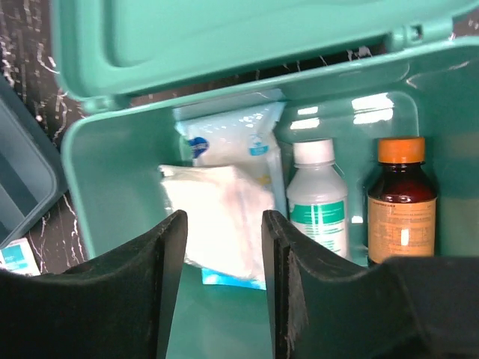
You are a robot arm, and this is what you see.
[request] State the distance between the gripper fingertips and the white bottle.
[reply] Around 0.086 m to the white bottle.
